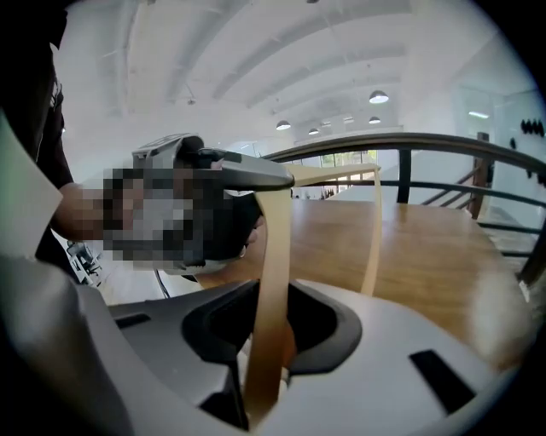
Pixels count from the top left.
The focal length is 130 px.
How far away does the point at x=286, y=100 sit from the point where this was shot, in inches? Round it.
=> 159
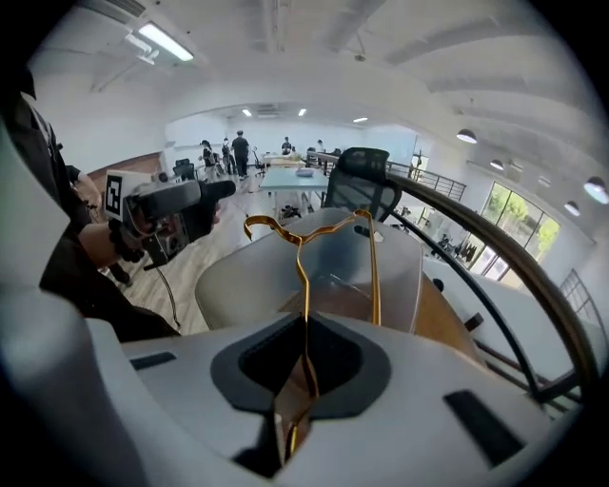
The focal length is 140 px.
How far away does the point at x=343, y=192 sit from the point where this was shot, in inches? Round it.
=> 35
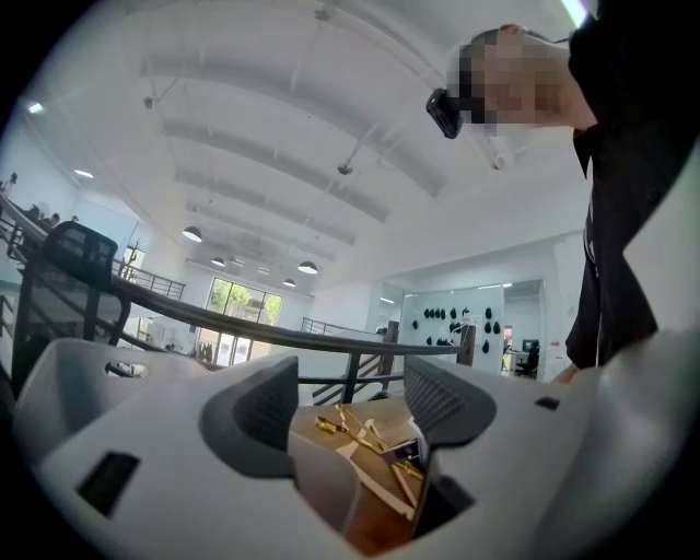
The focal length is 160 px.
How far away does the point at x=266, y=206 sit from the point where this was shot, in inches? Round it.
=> 153
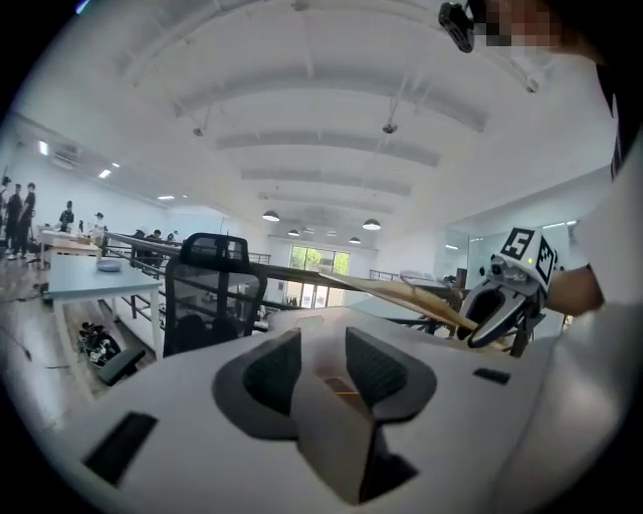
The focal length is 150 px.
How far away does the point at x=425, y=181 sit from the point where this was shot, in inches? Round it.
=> 136
